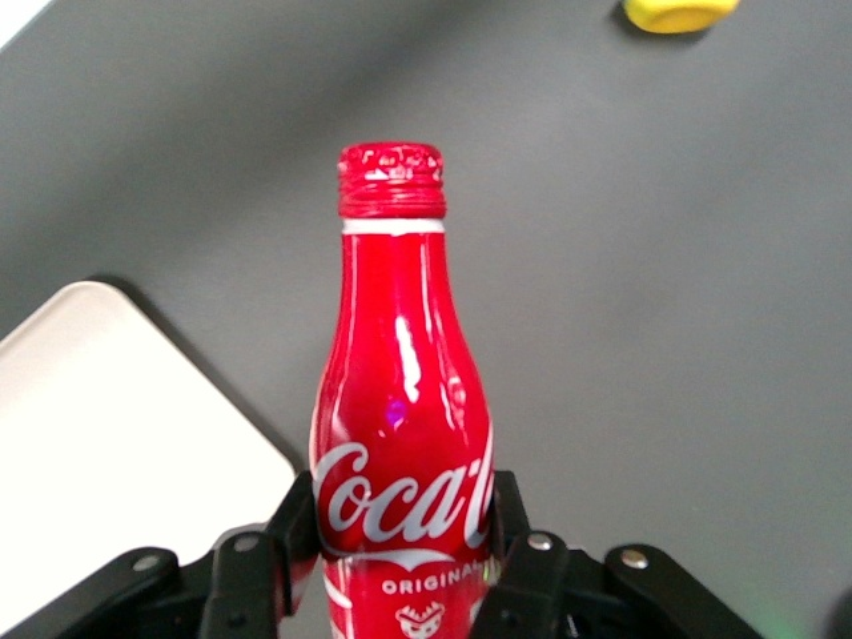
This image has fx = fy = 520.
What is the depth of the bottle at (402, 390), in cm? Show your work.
Real size ≈ 4.3 cm
Endpoints: (318, 390), (482, 390)
Size in the image = 482 − 318 = 164 px
Distance = focal length × real size ÷ size in the image = 520 × 4.3 ÷ 164 = 13.6 cm
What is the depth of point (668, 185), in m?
0.452
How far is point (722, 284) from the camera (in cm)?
47.4
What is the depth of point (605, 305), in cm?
47.0
